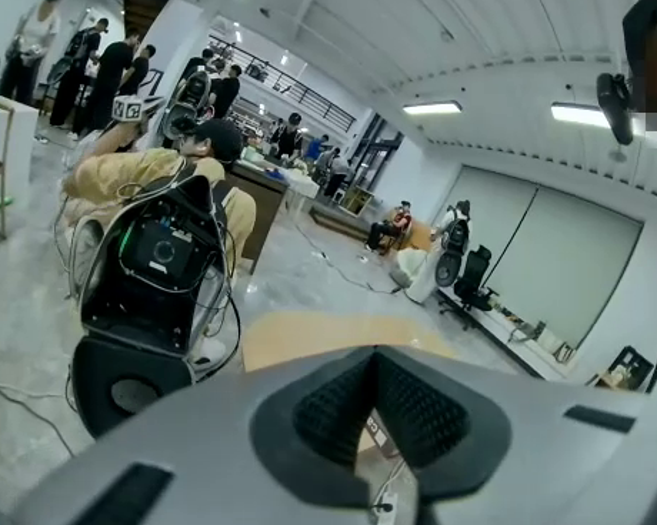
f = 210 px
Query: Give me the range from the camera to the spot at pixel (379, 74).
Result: 245cm.
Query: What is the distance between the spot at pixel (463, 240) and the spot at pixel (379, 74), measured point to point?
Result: 273cm.
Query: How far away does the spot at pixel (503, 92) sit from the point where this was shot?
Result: 139cm.
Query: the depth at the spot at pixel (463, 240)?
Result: 207cm.
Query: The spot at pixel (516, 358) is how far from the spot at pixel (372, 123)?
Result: 687cm.
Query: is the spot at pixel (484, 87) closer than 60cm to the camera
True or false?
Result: False.
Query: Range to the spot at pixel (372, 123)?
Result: 575cm.
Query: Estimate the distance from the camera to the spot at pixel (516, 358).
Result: 200cm.
